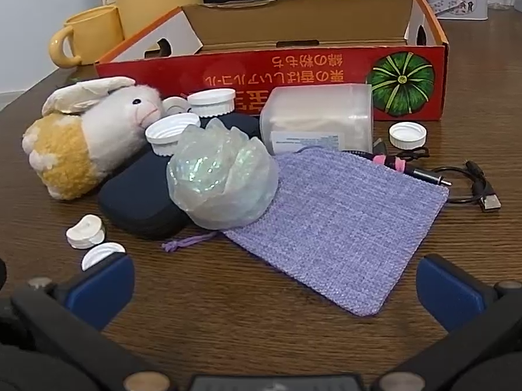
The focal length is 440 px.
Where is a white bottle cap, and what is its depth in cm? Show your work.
Position in the image: (212, 103)
Endpoints: (190, 105), (234, 99)
Apparent size = √((234 - 190)² + (105 - 99)²) = 44 px
Actual size ≈ 3.7 cm
Distance = focal length × actual size / apparent size = 440 × 3.7 / 44 = 37.0 cm
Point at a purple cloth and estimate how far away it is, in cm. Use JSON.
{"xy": [345, 221], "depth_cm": 24.5}
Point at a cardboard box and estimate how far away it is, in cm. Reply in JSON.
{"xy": [270, 55], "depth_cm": 35.8}
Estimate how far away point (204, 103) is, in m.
0.353
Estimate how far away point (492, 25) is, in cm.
59.7
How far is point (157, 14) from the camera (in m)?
0.613
